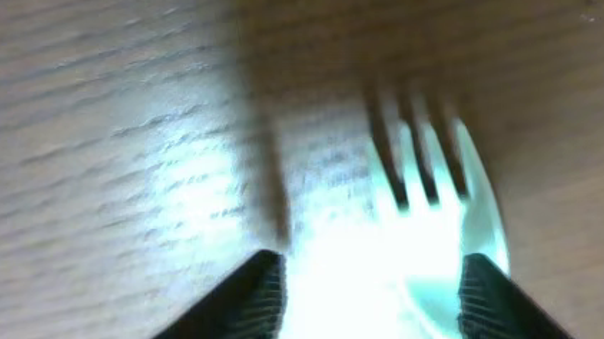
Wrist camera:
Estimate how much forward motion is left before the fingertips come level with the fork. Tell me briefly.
1.2cm.

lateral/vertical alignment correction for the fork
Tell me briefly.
Shift 1.8cm to the right and 0.6cm up.

